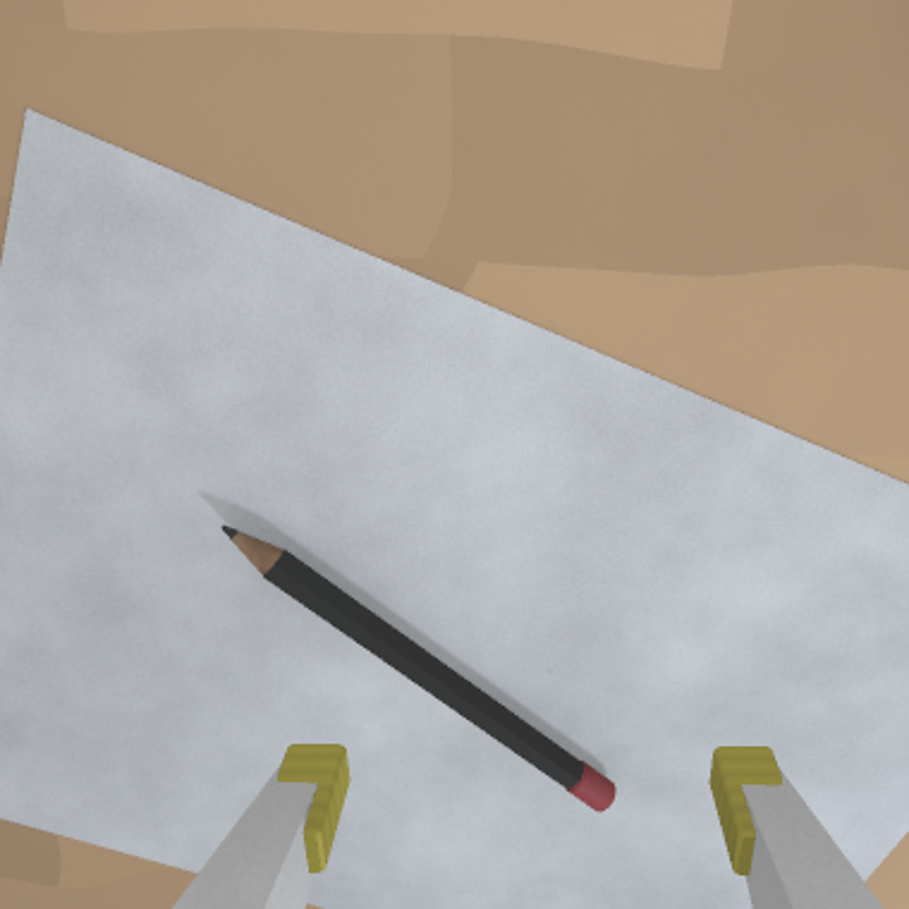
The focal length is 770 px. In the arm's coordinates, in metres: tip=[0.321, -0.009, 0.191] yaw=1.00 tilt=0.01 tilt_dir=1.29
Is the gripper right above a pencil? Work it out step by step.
Pencil: at (424, 668)
Where the gripper would land: (527, 487)
Offset right in the image ≈ -0.029 m
Offset up in the image ≈ -0.053 m
Image right, in the arm's axes = (cos(yaw), sin(yaw)) = (cos(1.00), sin(1.00)) = (0.540, 0.841)
Image up, in the arm's axes = (-sin(yaw), cos(yaw)) = (-0.841, 0.540)
Move = offset right × image right + offset up × image up = -0.029 × (0.540, 0.841) + (-0.053) × (-0.841, 0.540) = (0.029, -0.053) m
New position = tip + move = (0.321, -0.009) + (0.029, -0.053) = (0.350, -0.062) m
Distance to move = √(0.029² + (-0.053)²) = 0.060 m
Lined up (within 0.02 m)? 0.060 ≥ 0.02, so no
